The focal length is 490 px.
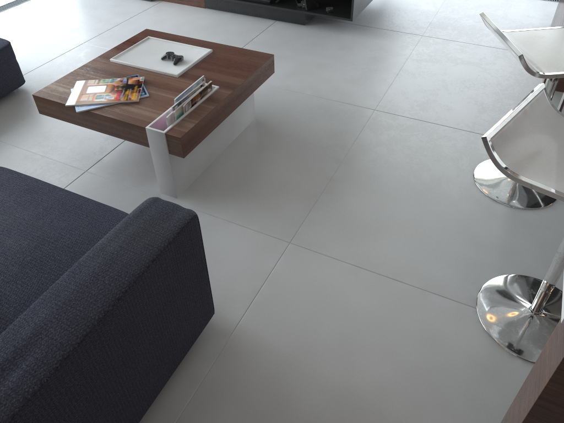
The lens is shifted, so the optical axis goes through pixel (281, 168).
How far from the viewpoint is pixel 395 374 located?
4.84ft

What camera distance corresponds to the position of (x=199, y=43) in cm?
255

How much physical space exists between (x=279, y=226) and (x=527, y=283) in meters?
0.93

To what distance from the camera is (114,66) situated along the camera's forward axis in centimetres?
236

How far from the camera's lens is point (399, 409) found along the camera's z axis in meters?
1.39

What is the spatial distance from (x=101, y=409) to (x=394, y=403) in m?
0.80

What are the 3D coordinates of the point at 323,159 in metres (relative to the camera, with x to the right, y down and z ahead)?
(0.20, -0.04, 2.31)

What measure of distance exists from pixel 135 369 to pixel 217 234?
746mm

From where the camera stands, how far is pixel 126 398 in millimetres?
1248

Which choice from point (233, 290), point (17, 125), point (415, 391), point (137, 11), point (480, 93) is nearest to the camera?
point (415, 391)

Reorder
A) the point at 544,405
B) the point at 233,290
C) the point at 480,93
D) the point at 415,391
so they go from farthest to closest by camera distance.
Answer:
the point at 480,93 → the point at 233,290 → the point at 415,391 → the point at 544,405

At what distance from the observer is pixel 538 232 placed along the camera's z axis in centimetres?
192

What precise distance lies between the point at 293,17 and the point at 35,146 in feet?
6.58

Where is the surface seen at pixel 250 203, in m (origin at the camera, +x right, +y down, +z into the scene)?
(-0.14, 0.15, 2.08)

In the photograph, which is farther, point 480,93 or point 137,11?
point 137,11

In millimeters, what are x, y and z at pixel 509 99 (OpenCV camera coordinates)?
(1265, -379, 2709)

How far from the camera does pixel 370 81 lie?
2.90 meters

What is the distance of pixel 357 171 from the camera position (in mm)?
2241

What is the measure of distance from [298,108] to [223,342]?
4.75 feet

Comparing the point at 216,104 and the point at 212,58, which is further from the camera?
the point at 212,58

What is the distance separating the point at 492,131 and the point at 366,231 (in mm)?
812

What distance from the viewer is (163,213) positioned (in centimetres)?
131

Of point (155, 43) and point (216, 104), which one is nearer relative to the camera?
point (216, 104)
